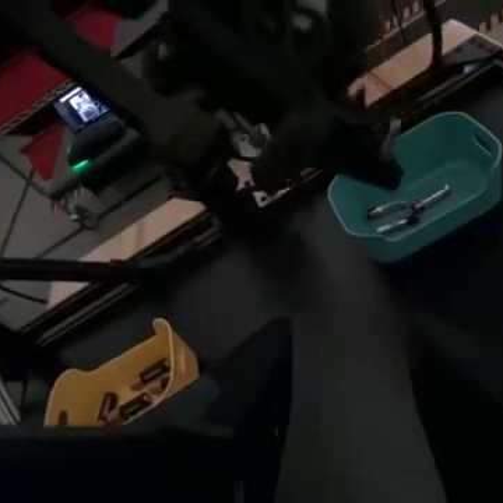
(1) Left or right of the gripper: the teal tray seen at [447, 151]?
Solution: right
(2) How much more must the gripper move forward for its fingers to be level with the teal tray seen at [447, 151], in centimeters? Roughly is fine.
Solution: about 38 cm
